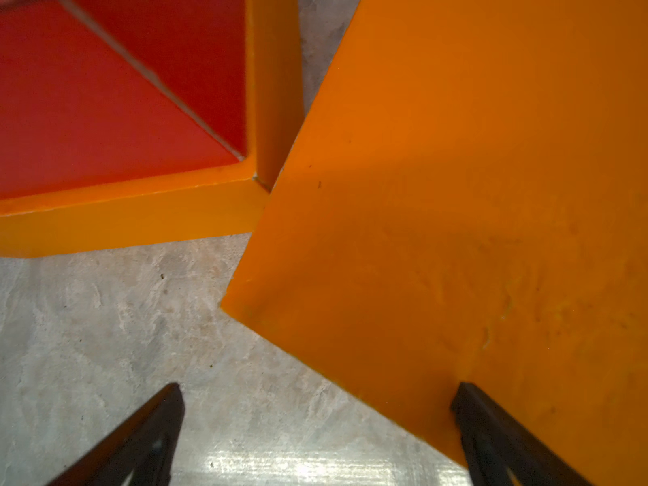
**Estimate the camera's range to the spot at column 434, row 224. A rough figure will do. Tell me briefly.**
The camera sees the spot at column 434, row 224 at a depth of 5 inches.

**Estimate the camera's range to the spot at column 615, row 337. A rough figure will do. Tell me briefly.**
The camera sees the spot at column 615, row 337 at a depth of 4 inches.

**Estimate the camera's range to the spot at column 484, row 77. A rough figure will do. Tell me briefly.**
The camera sees the spot at column 484, row 77 at a depth of 5 inches.

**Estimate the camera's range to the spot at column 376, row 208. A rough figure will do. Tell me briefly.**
The camera sees the spot at column 376, row 208 at a depth of 5 inches.

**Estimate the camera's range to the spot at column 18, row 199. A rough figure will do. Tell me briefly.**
The camera sees the spot at column 18, row 199 at a depth of 6 inches.

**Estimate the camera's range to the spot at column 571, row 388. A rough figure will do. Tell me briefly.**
The camera sees the spot at column 571, row 388 at a depth of 4 inches.

